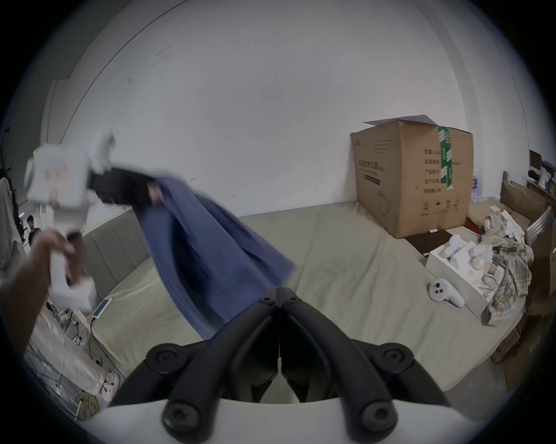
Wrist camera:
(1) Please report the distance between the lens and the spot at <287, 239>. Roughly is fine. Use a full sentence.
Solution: From the viewpoint of this photo, the spot at <287, 239> is 80 cm away.
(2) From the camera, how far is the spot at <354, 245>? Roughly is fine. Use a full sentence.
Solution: The spot at <354, 245> has a depth from the camera of 64 cm.
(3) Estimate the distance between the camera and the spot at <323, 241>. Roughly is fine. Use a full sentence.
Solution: The spot at <323, 241> appears at a camera distance of 72 cm.
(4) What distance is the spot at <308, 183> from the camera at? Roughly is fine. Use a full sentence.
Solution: From the lens, the spot at <308, 183> is about 116 cm away.
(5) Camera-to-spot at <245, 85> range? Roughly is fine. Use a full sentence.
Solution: The camera sees the spot at <245, 85> at a depth of 90 cm.
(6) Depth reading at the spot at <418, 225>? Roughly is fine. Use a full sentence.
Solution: The camera is separated from the spot at <418, 225> by 56 cm.
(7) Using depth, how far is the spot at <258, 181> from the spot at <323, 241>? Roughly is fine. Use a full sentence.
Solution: The estimated distance from the spot at <323, 241> to the spot at <258, 181> is 71 cm.
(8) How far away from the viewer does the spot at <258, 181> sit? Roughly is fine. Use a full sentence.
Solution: The range from the camera to the spot at <258, 181> is 119 cm.
